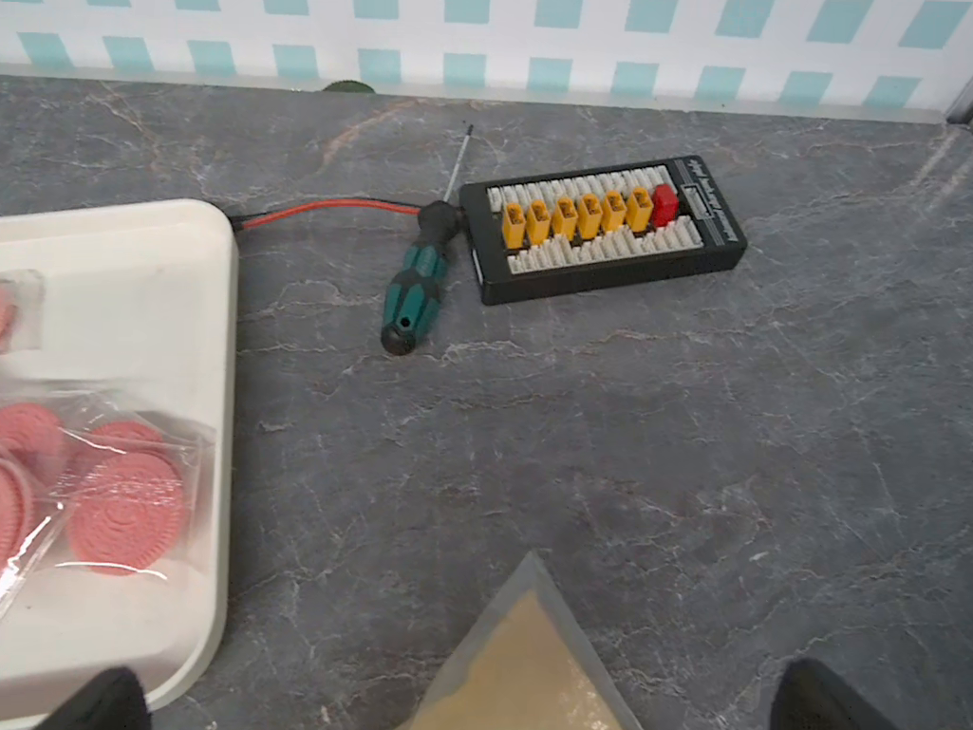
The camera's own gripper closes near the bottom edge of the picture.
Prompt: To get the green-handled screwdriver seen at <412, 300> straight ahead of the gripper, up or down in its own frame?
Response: down

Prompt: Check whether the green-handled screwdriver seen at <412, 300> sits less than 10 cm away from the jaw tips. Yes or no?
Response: No

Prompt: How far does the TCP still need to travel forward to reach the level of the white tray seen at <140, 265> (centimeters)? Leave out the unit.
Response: 26

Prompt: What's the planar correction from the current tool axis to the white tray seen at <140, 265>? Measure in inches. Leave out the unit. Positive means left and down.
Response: (7, 1)

